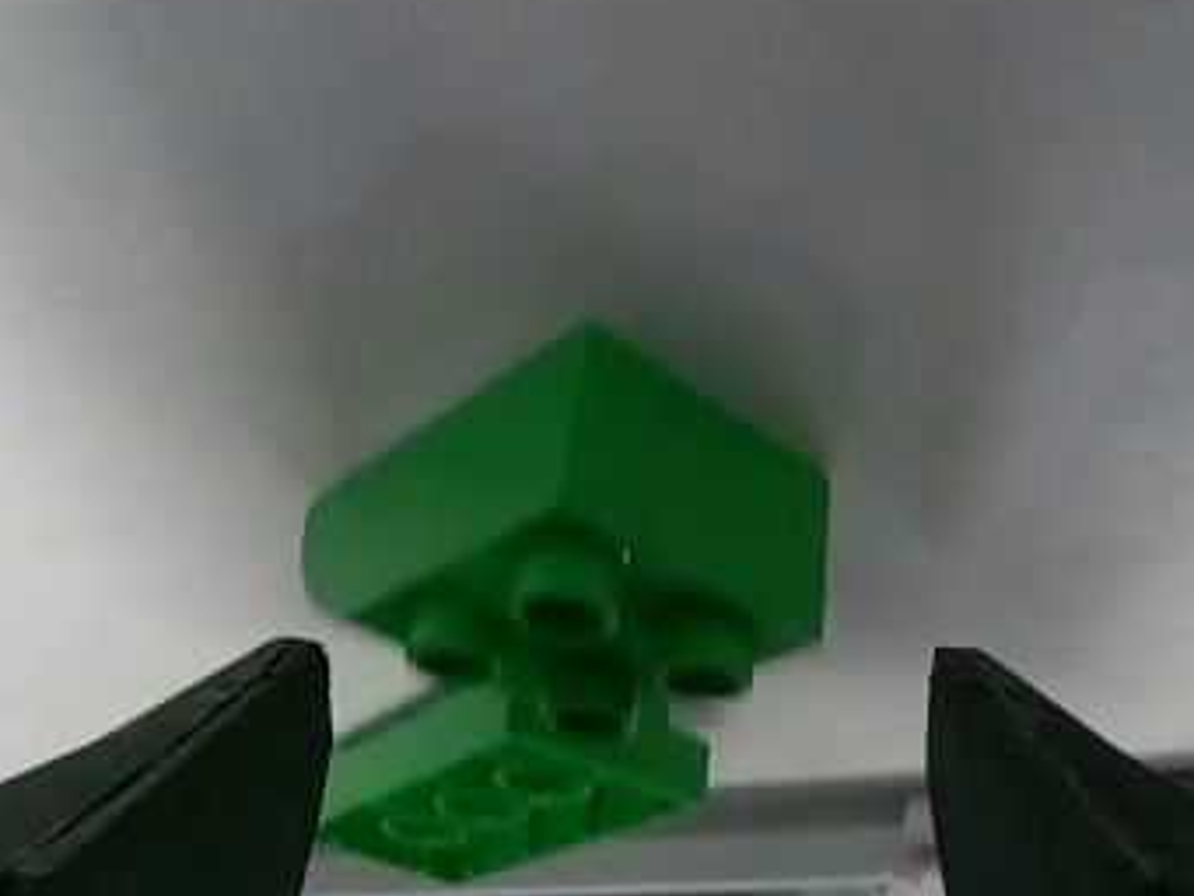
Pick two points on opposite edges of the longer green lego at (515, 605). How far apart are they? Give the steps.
Actual size ≈ 4.5 cm
Edges: (347, 617), (825, 584)
Apparent size = sqrt((825 - 347)^2 + (617 - 584)^2) = 479 px
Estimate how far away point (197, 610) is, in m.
0.175
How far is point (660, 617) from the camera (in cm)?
12.2
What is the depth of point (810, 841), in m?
0.247
